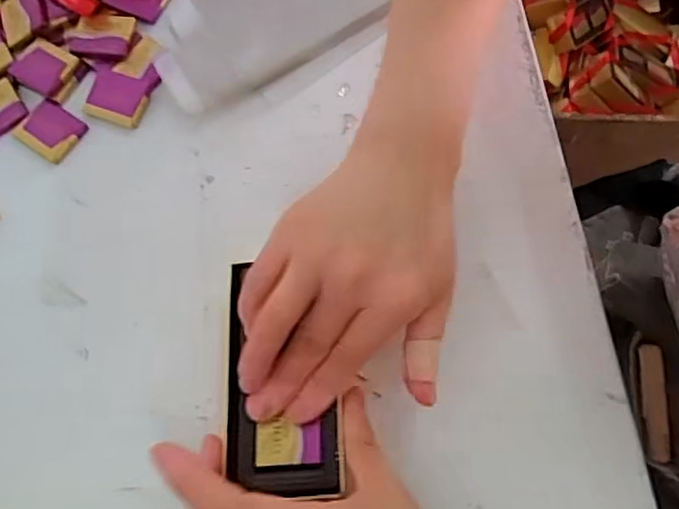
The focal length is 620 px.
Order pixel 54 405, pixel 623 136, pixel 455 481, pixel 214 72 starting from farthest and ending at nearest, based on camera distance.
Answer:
pixel 623 136 > pixel 214 72 > pixel 54 405 > pixel 455 481

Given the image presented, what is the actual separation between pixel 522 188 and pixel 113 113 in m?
0.263

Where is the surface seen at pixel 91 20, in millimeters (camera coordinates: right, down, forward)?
(-171, -162, 412)

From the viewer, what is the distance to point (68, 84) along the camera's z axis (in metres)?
0.406

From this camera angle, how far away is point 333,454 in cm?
30.8

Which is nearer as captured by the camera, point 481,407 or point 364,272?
point 364,272

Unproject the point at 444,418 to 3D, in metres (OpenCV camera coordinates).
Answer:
(0.054, 0.081, 0.329)

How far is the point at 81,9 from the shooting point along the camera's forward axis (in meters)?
0.401

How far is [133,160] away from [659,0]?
3.126 feet

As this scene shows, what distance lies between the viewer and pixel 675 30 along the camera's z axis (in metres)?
0.997

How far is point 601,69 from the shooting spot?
2.854 feet

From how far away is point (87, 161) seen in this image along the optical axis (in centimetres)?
39.4

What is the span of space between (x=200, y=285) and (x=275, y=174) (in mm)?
79

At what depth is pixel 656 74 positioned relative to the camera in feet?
3.049

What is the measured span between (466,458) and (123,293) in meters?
0.211

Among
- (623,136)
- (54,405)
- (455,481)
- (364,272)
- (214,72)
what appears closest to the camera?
(364,272)

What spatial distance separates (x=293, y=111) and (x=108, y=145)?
0.395 ft

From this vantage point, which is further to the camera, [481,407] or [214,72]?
[214,72]

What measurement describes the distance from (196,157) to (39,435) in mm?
177

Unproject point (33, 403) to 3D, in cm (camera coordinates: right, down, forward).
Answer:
(-16.8, 7.9, 35.8)

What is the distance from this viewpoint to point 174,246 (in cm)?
37.4

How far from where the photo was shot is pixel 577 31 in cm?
90.8

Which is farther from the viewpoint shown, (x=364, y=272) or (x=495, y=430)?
(x=495, y=430)
